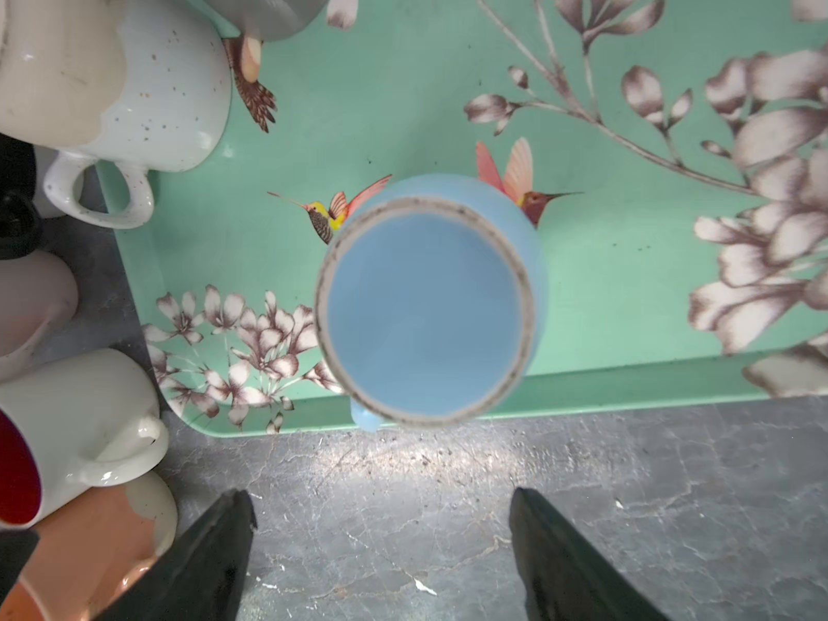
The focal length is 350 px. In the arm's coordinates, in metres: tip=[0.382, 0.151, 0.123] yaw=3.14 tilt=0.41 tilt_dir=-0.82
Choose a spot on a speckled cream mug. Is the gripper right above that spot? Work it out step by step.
Speckled cream mug: at (93, 78)
Where the gripper would land: (433, 367)
Error right in the image ≈ -0.127 m
Error up in the image ≈ 0.127 m
Image right, in the arm's axes = (cos(yaw), sin(yaw)) = (cos(3.14), sin(3.14)) = (-1.000, 0.002)
Image up, in the arm's axes = (-sin(yaw), cos(yaw)) = (-0.002, -1.000)
Move = error right × image right + error up × image up = -0.127 × (-1.000, 0.002) + 0.127 × (-0.002, -1.000) = (0.127, -0.127) m
Goal = tip + move = (0.382, 0.151) + (0.127, -0.127) = (0.509, 0.024) m
Length of the move = √(0.127² + (-0.127)²) = 0.180 m
Lined up (within 0.02 m)? 0.180 ≥ 0.02, so no
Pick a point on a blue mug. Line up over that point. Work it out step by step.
Blue mug: at (431, 283)
Where the gripper would land: (433, 367)
Error right in the image ≈ 0.013 m
Error up in the image ≈ 0.057 m
Image right, in the arm's axes = (cos(yaw), sin(yaw)) = (cos(3.14), sin(3.14)) = (-1.000, 0.002)
Image up, in the arm's axes = (-sin(yaw), cos(yaw)) = (-0.002, -1.000)
Move = error right × image right + error up × image up = 0.013 × (-1.000, 0.002) + 0.057 × (-0.002, -1.000) = (-0.013, -0.057) m
Goal = tip + move = (0.382, 0.151) + (-0.013, -0.057) = (0.369, 0.094) m
Length of the move = √((-0.013)² + (-0.057)²) = 0.058 m
Lined up to begin with (within 0.02 m)? 0.058 ≥ 0.02, so no
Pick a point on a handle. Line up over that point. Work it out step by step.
Handle: at (69, 162)
Where the gripper would land: (433, 367)
Error right in the image ≈ -0.177 m
Error up in the image ≈ 0.104 m
Image right, in the arm's axes = (cos(yaw), sin(yaw)) = (cos(3.14), sin(3.14)) = (-1.000, 0.002)
Image up, in the arm's axes = (-sin(yaw), cos(yaw)) = (-0.002, -1.000)
Move = error right × image right + error up × image up = -0.177 × (-1.000, 0.002) + 0.104 × (-0.002, -1.000) = (0.177, -0.104) m
Goal = tip + move = (0.382, 0.151) + (0.177, -0.104) = (0.559, 0.047) m
Length of the move = √(0.177² + (-0.104)²) = 0.205 m
Lined up to begin with (within 0.02 m)? 0.205 ≥ 0.02, so no
